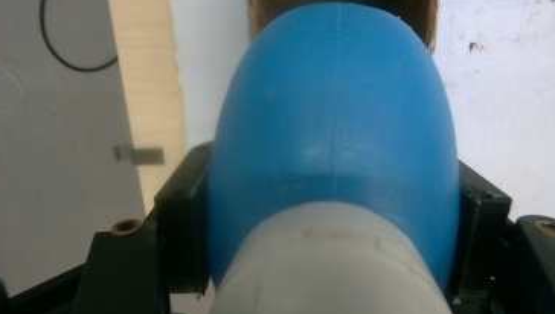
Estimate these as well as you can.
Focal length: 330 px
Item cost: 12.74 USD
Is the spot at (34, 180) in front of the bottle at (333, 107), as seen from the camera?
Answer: nope
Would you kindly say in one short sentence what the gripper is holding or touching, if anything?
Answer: The gripper is holding a smooth blue object with a whitish, cap-like top.
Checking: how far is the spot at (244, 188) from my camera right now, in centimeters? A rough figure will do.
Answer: The camera is 8 centimeters from the spot at (244, 188).
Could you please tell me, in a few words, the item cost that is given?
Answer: 12.74 USD
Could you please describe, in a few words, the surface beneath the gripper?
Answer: A white surface with a light wooden edge.
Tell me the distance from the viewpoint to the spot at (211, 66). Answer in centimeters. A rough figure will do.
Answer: It's about 37 centimeters away.
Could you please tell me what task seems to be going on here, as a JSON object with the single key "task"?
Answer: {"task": "gripping and moving a blue bottle-like object with a whitish top"}
